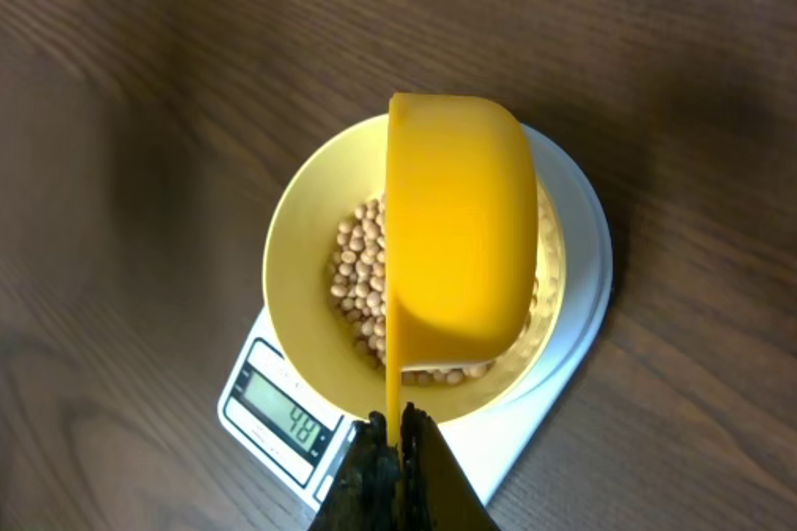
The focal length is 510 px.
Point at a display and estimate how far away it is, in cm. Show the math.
Position in the image: (263, 394)
Opposite edges: (249, 382), (314, 440)
Size in the image = sqrt((314 - 249)^2 + (440 - 382)^2) = 87 px
Physical size: about 5.0 cm
Depth = focal length * physical size / size in the image = 510 * 5.0 / 87 = 29.3 cm
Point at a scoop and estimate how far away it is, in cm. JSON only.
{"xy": [459, 189], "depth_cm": 9.8}
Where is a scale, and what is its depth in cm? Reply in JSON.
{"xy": [290, 427], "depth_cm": 27.7}
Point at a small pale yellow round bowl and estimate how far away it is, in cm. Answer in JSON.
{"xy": [341, 178], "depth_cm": 22.1}
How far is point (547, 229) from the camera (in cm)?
17.2
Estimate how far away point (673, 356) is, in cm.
22.6
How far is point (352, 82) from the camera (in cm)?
30.3
